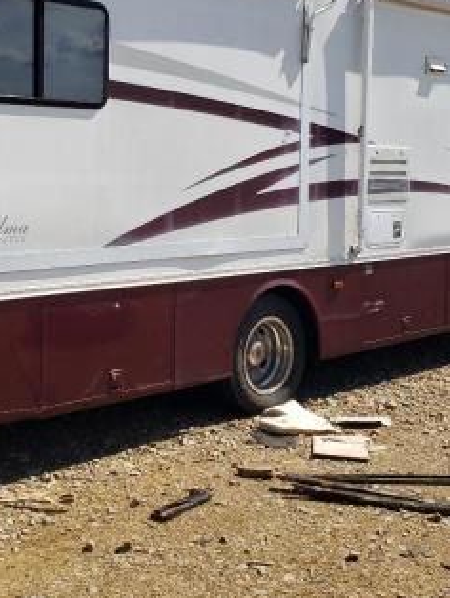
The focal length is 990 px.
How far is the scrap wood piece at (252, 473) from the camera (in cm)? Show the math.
Endpoints: (235, 471), (274, 474)
Real size ≈ 20.0 cm
Size in the image = √((274 - 235)² + (474 - 471)²) = 39 px
Depth = focal length · real size / size in the image = 990 · 20.0 / 39 = 507.7 cm
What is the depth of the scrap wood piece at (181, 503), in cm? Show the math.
Endpoints: (151, 521), (210, 490)
Real size ≈ 31.8 cm
Size in the image = √((210 - 151)² + (521 - 490)²) = 67 px
Depth = focal length · real size / size in the image = 990 · 31.8 / 67 = 469.9 cm
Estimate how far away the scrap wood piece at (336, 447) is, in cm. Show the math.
Endpoints: (310, 446), (370, 449)
Real size ≈ 34.0 cm
Size in the image = √((370 - 310)² + (449 - 446)²) = 60 px
Depth = focal length · real size / size in the image = 990 · 34.0 / 60 = 561.0 cm
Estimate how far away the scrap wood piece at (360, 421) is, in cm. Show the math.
Endpoints: (330, 421), (390, 421)
Real size ≈ 38.3 cm
Size in the image = 390 - 330 = 60 px
Depth = focal length · real size / size in the image = 990 · 38.3 / 60 = 632.0 cm
